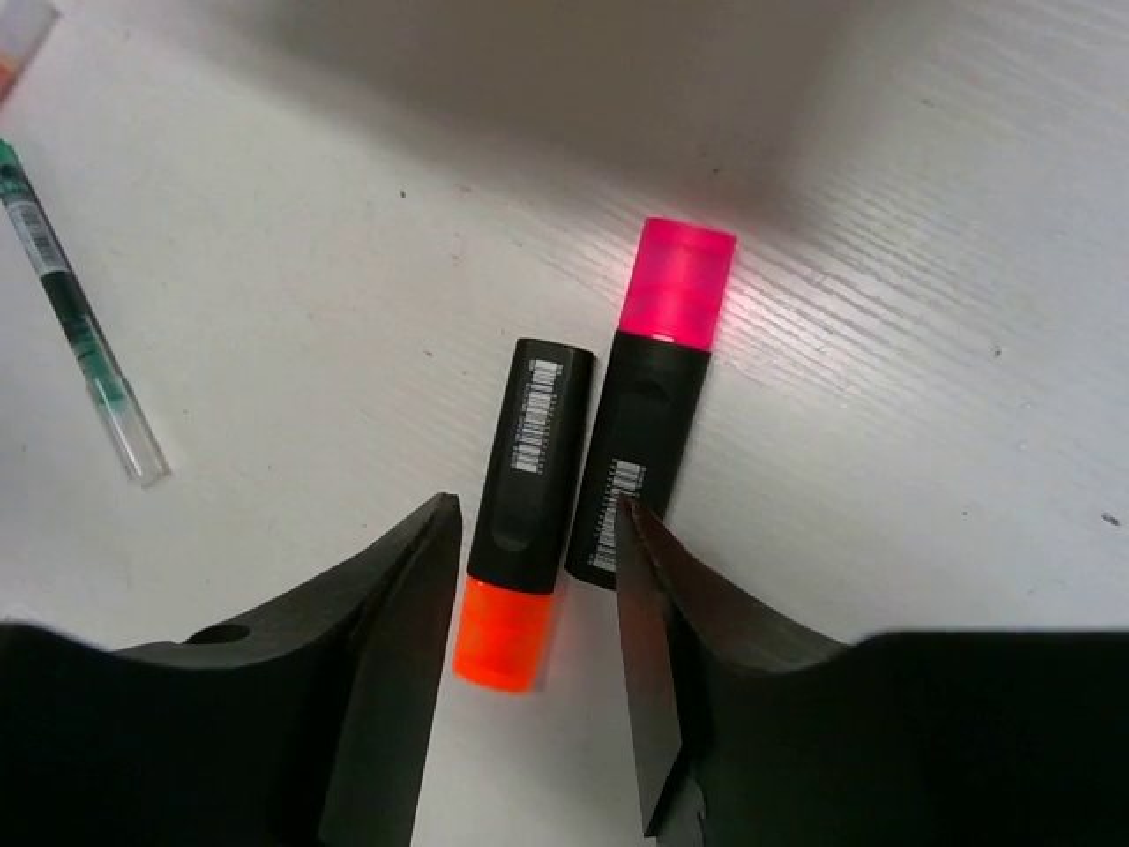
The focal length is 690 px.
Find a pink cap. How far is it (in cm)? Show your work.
Pixel: (680, 283)
Edges: (664, 339), (691, 226)
Apparent size = sqrt((691 - 664)^2 + (339 - 226)^2) = 116 px
True size ≈ 3.1 cm
Depth = focal length * true size / apparent size = 690 * 3.1 / 116 = 18.4 cm
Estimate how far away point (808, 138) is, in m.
0.19
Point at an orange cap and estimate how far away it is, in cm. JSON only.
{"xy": [505, 636], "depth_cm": 20.6}
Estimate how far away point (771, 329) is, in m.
0.19
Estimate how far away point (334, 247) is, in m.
0.23
